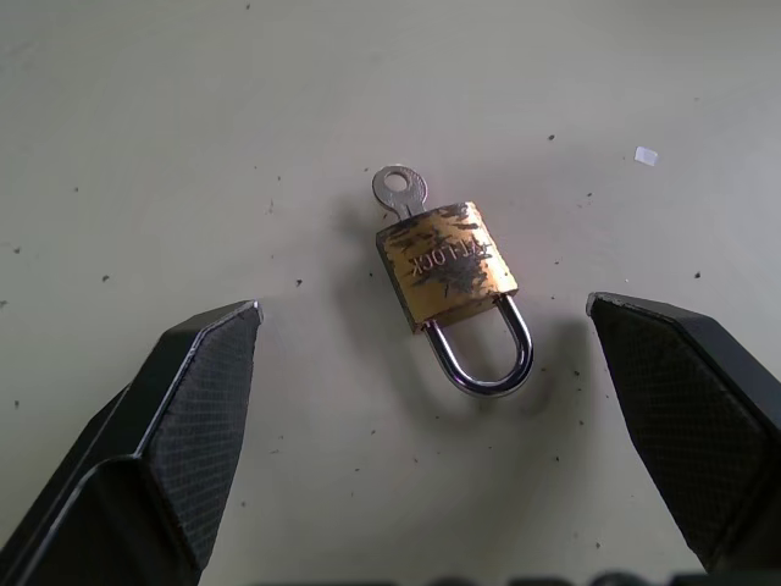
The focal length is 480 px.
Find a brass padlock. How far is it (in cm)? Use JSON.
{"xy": [446, 267], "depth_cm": 9.8}
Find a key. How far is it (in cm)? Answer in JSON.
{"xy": [408, 202], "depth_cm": 11.2}
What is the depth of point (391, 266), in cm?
10.1
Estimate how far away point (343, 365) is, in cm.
10.4
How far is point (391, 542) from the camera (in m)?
0.091
